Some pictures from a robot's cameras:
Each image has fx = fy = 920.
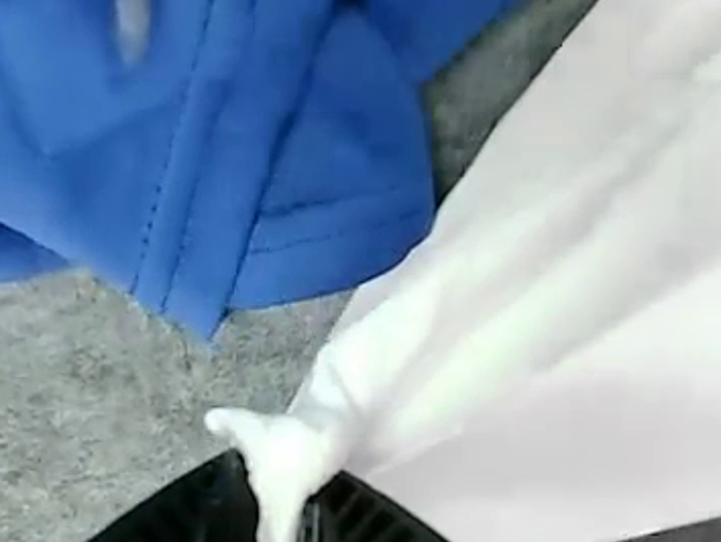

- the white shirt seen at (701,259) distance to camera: 0.167 metres
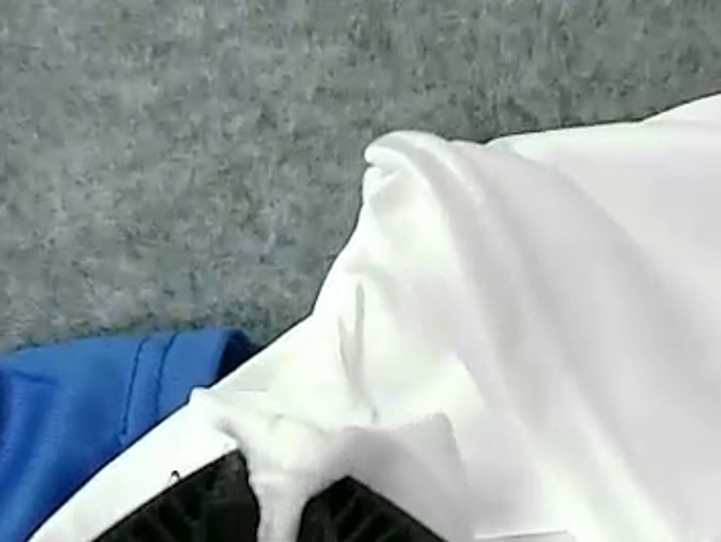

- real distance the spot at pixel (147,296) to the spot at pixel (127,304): 0.005 metres
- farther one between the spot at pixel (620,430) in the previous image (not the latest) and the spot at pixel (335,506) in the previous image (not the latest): the spot at pixel (620,430) in the previous image (not the latest)
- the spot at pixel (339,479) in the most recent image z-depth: 0.129 metres
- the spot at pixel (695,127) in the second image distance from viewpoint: 0.193 metres
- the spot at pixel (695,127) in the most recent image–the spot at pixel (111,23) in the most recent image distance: 0.126 metres
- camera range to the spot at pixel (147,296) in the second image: 0.205 metres
